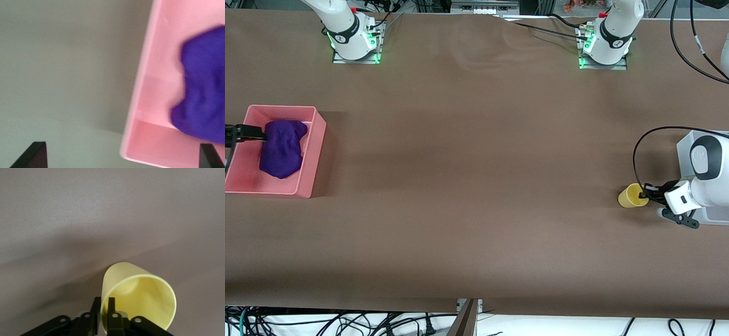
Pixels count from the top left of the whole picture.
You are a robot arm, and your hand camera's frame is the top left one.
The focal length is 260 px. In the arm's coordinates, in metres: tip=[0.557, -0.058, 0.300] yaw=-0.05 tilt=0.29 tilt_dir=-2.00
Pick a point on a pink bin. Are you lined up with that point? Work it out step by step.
Pink bin: pixel (155, 61)
Spot straight below the gripper: (150, 39)
Offset right in the image ≈ 0.003 m
Offset up in the image ≈ -0.072 m
Image right, in the arm's axes = (cos(yaw), sin(yaw)) = (cos(-0.05), sin(-0.05)) = (0.999, -0.050)
Image up, in the arm's axes = (-sin(yaw), cos(yaw)) = (0.050, 0.999)
Move = offset right × image right + offset up × image up = 0.003 × (0.999, -0.050) + (-0.072) × (0.050, 0.999) = (-0.001, -0.072) m
Goal = tip + move = (0.557, -0.058) + (-0.001, -0.072) = (0.556, -0.130) m
Distance to move = √((-0.001)² + (-0.072)²) = 0.072 m
Lined up (within 0.02 m)? 0.072 ≥ 0.02, so no
